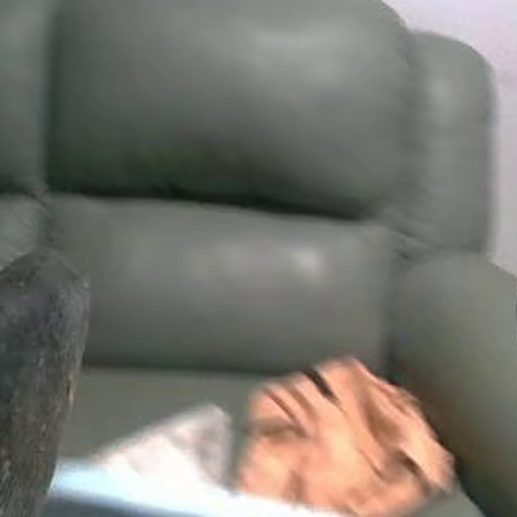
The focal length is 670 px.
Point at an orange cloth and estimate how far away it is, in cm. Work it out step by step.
Position in the image: (341, 441)
Opposite edges: (249, 414), (451, 459)
Apparent size = √((451 - 249)² + (459 - 414)²) = 207 px
Real size ≈ 23.2 cm
Distance from the camera = focal length · real size / apparent size = 670 · 23.2 / 207 = 75.1 cm
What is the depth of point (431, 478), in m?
0.689
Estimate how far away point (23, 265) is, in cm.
9.4
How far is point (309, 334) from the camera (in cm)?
90.5
